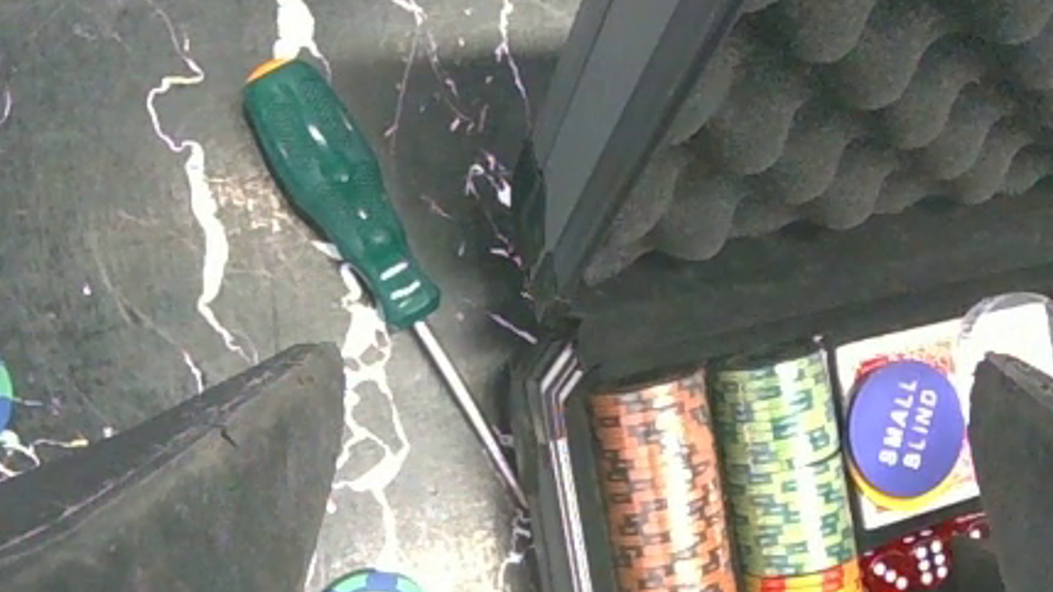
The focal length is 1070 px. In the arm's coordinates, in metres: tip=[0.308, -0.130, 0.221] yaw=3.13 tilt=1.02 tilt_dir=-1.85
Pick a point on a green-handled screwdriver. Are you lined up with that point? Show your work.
Green-handled screwdriver: pixel (342, 195)
Where the gripper would land, going straight down: (402, 356)
Offset right in the picture ≈ -0.023 m
Offset up in the picture ≈ 0.048 m
Picture right, in the arm's axes = (cos(yaw), sin(yaw)) = (cos(3.13), sin(3.13)) = (-1.000, 0.012)
Picture up, in the arm's axes = (-sin(yaw), cos(yaw)) = (-0.012, -1.000)
Move = offset right × picture right + offset up × picture up = -0.023 × (-1.000, 0.012) + 0.048 × (-0.012, -1.000) = (0.022, -0.048) m
New position = tip + move = (0.308, -0.130) + (0.022, -0.048) = (0.330, -0.178) m
Distance to move = √(0.022² + (-0.048)²) = 0.053 m
Lined up (within 0.02 m)? 0.053 ≥ 0.02, so no
